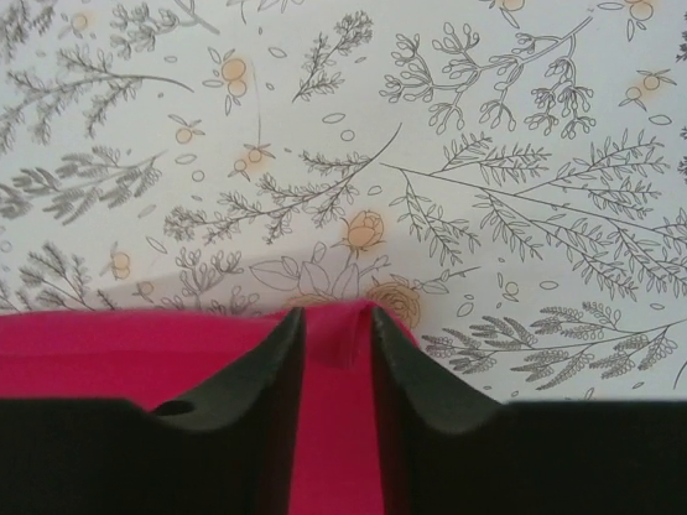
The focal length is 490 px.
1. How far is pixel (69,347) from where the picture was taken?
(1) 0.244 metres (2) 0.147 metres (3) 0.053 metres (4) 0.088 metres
1
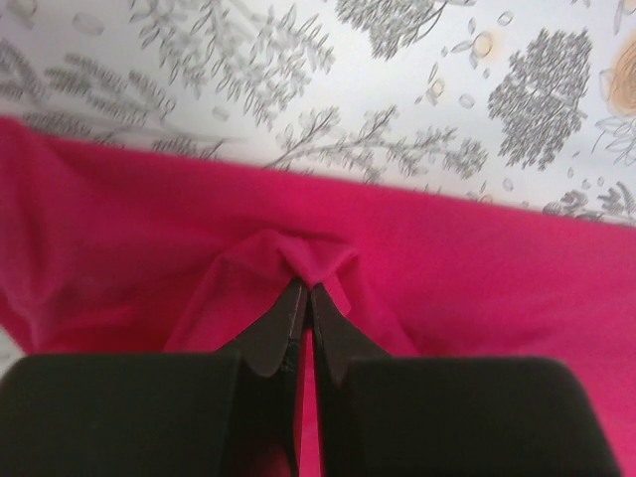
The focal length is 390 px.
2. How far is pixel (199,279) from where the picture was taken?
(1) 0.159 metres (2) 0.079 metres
1
